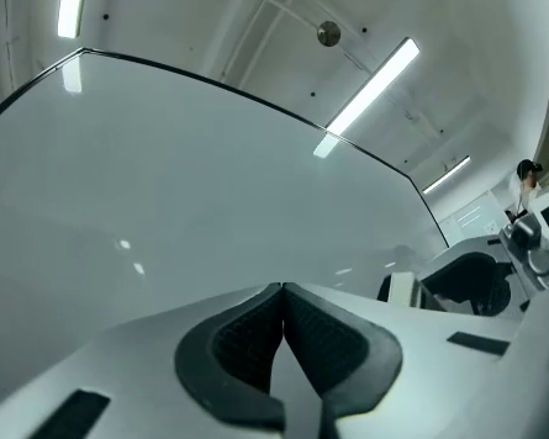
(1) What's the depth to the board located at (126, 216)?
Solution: 6 inches
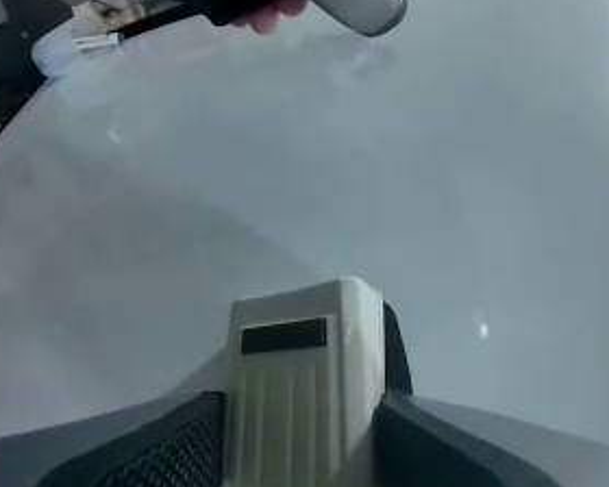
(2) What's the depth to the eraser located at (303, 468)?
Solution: 4 inches
